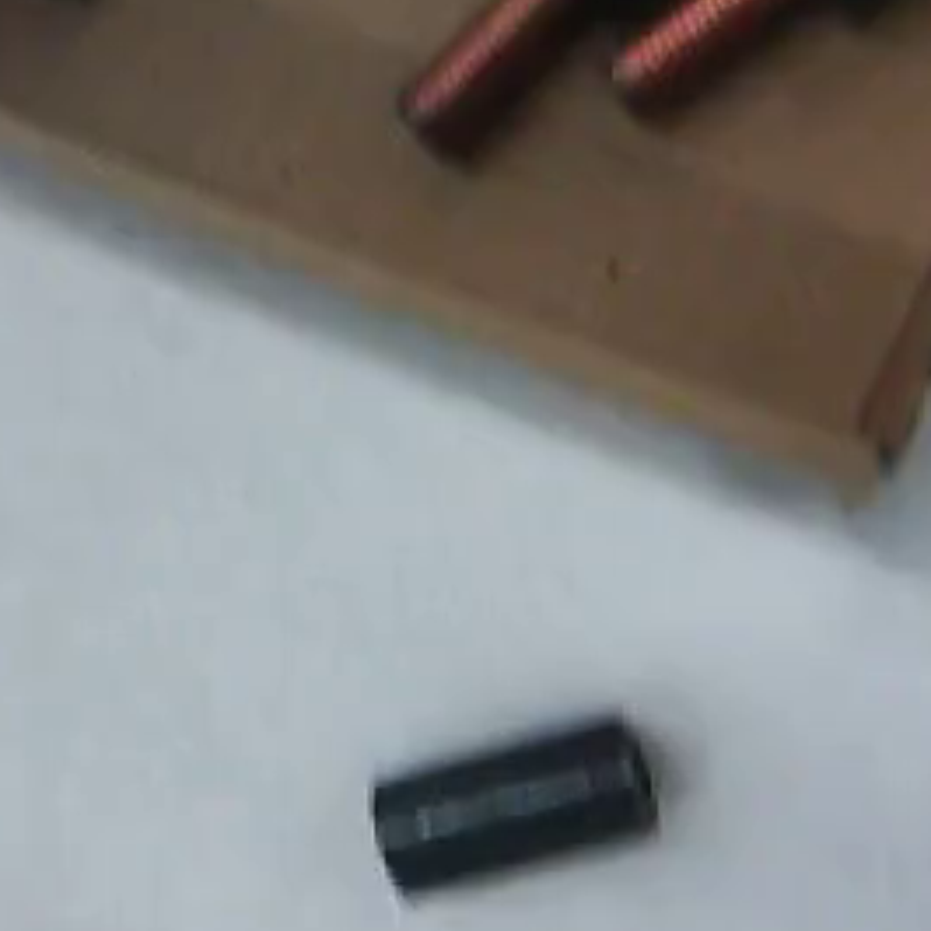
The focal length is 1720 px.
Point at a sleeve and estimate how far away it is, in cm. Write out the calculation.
Location: (519, 803)
Endpoints: (377, 840), (651, 768)
Size in pixels = sqrt((651 - 377)^2 + (840 - 768)^2) = 283 px
Physical size: about 3.7 cm
Depth = focal length * physical size / size in pixels = 1720 * 3.7 / 283 = 22.5 cm
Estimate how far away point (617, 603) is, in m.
0.226
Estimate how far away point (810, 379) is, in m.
0.221
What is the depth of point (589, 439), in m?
0.225
